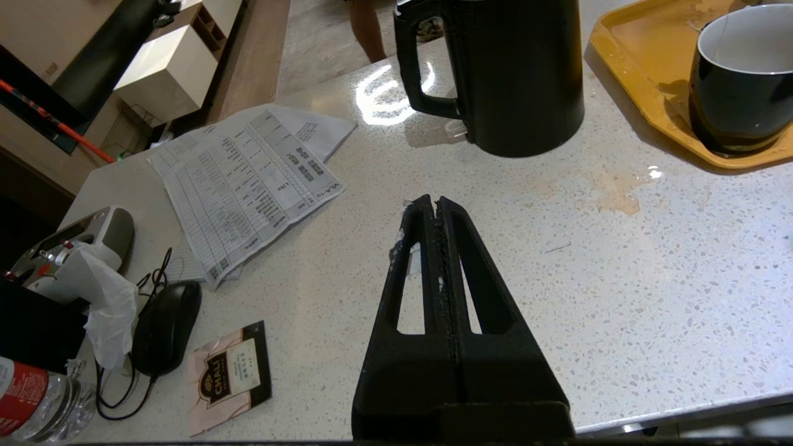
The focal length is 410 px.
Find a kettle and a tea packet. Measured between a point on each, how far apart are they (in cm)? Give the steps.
Kettle: at (513, 74), depth: about 38.8 cm
Tea packet: at (228, 374), depth: about 42.1 cm
Gap across the image: about 41.6 cm
Depth gap = 42.1 - 38.8 = 3.3 cm
Total distance = sqrt(gap across the image^2 + depth gap^2) = sqrt(41.6^2 + 3.3^2) = 41.7 cm
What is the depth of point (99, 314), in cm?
47.7
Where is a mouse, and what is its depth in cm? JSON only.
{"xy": [166, 327], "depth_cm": 45.7}
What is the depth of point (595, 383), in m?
0.307
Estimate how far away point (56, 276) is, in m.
0.494
